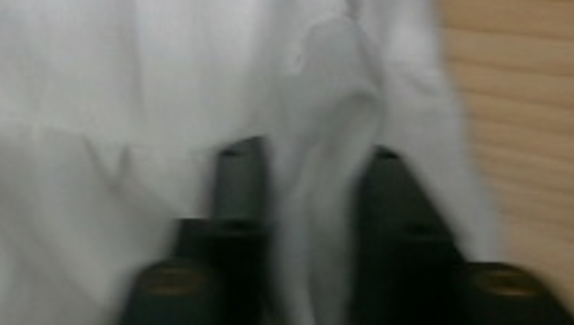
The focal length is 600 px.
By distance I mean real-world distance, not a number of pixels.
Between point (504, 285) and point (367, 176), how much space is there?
2.8cm

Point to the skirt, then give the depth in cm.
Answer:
[6, 42], 11.8 cm

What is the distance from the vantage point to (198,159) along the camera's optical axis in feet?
0.365

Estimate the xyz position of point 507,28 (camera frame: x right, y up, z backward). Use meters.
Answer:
(0.052, 0.032, -0.144)

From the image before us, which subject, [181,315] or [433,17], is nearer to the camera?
[181,315]

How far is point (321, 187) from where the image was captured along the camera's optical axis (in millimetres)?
99

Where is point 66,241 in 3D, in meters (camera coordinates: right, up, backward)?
(-0.038, -0.014, -0.100)

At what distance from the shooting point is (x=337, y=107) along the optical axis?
0.356 feet

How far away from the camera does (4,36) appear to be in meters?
0.118

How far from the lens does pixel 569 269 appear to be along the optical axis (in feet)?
0.419

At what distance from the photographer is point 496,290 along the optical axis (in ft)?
0.235

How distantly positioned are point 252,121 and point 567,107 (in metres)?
0.074

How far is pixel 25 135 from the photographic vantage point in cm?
11.1

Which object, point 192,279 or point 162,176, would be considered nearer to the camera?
point 192,279

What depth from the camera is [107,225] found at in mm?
102

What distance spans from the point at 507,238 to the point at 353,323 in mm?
50
